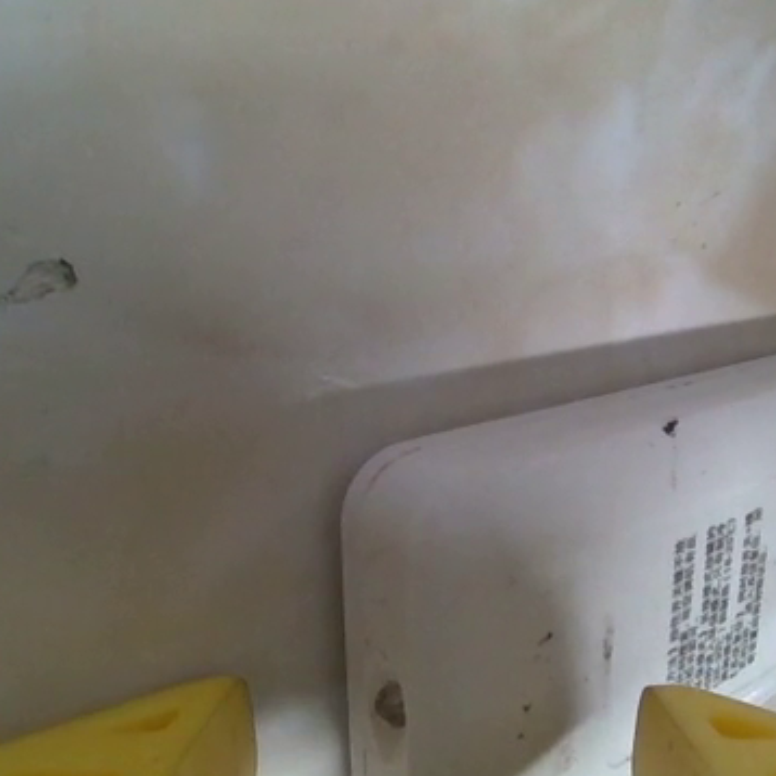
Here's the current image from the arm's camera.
Only counting the approach direction, the remote control is forward of the fingertip plane by 12 millimeters.
The side of the gripper that the remote control is on is the right.
